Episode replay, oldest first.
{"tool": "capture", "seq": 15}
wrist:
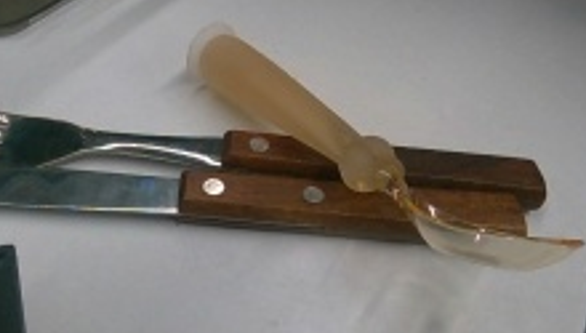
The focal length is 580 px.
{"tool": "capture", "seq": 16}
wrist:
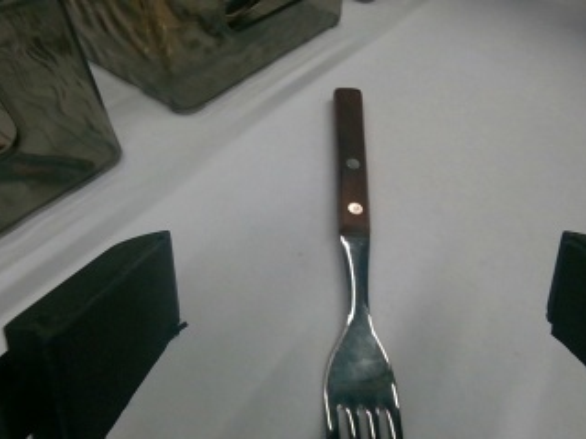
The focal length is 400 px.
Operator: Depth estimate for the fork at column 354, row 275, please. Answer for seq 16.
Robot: 154 mm
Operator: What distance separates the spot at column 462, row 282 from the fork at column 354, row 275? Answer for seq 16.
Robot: 45 mm
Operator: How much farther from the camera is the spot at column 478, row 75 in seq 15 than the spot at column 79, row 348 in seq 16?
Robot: 171 mm
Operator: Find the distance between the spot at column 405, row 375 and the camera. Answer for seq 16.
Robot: 134 mm
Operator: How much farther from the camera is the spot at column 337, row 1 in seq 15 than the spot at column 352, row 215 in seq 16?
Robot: 92 mm
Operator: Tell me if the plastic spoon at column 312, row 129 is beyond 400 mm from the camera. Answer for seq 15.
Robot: no
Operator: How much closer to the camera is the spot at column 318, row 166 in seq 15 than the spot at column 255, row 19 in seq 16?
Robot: 47 mm
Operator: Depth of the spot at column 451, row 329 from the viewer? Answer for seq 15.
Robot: 150 mm
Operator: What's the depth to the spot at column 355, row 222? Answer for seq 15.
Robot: 160 mm
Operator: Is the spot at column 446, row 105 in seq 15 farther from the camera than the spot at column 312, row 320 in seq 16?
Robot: yes
